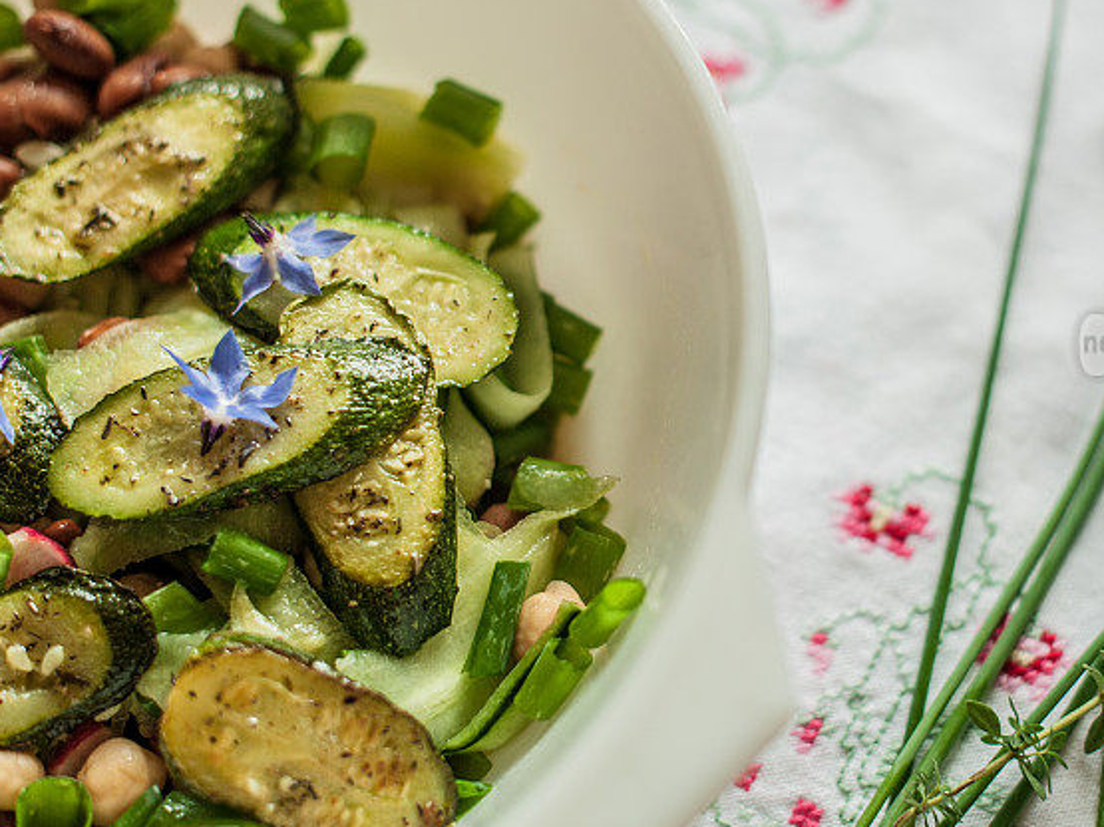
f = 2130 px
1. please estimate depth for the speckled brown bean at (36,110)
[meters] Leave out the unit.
0.345
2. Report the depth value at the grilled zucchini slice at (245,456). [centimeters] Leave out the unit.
30.6
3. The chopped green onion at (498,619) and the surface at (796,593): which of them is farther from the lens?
surface at (796,593)
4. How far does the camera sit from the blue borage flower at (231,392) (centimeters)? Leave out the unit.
30.5
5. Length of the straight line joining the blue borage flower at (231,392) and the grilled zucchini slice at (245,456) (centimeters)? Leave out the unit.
0.9
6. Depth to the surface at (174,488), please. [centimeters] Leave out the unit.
30.5
